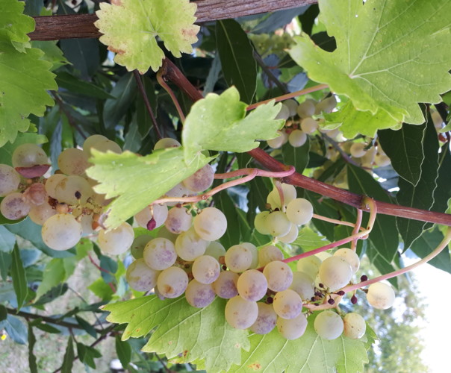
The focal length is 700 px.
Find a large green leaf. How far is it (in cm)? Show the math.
Position in the image: (420, 189)
Endpoints: (404, 248), (429, 117)
Apparent size = sqrt((429 - 404)^2 + (248 - 117)^2) = 133 px
Real size ≈ 9.3 cm
Distance from the camera = focal length * real size / apparent size = 700 * 9.3 / 133 = 48.9 cm
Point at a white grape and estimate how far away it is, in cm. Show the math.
Position in the image: (61, 231)
Endpoints: (42, 236), (81, 227)
Apparent size = sqrt((81 - 42)^2 + (236 - 227)^2) = 40 px
Real size ≈ 1.8 cm
Distance from the camera = focal length * real size / apparent size = 700 * 1.8 / 40 = 31.5 cm
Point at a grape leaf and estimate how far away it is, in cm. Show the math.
Position in the image: (139, 179)
Endpoints: (97, 191), (209, 158)
Apparent size = sqrt((209 - 97)^2 + (191 - 158)^2) = 117 px
Real size ≈ 4.8 cm
Distance from the camera = focal length * real size / apparent size = 700 * 4.8 / 117 = 28.7 cm
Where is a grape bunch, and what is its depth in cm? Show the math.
Position in the image: (284, 214)
Endpoints: (269, 233), (296, 192)
Apparent size = sqrt((296 - 269)^2 + (233 - 192)^2) = 49 px
Real size ≈ 2.6 cm
Distance from the camera = focal length * real size / apparent size = 700 * 2.6 / 49 = 37.1 cm
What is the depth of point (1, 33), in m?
0.363
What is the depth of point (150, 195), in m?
0.298
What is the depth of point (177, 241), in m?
0.353
